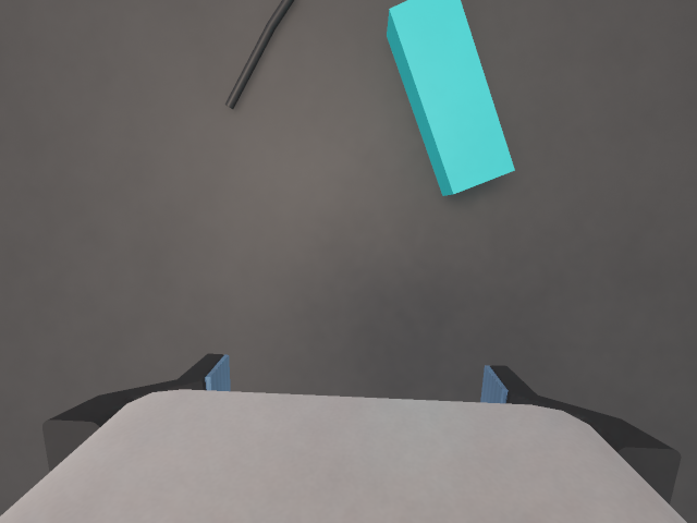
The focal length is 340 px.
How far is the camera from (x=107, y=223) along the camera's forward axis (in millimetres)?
274

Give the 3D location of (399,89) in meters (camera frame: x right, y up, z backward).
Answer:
(0.037, 0.125, -0.246)

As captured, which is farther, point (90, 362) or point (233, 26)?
point (90, 362)

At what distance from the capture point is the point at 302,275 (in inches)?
10.69

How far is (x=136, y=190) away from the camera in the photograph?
0.27 m

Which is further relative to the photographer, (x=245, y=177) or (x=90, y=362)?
(x=90, y=362)

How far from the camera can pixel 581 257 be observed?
25.7 cm

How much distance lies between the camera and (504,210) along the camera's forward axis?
0.836 feet

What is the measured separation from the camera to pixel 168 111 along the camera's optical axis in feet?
0.85

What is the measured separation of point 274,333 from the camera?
28.1 centimetres

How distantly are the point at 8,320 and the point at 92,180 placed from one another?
0.487 feet

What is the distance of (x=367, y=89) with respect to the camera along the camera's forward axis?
0.25m

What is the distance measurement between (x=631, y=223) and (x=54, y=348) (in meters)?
0.48

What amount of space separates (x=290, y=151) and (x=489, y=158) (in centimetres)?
14.2

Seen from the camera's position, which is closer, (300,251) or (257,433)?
(257,433)

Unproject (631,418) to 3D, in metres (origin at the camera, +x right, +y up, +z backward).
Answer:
(0.229, -0.127, -0.274)

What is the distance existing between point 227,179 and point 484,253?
20.7 cm
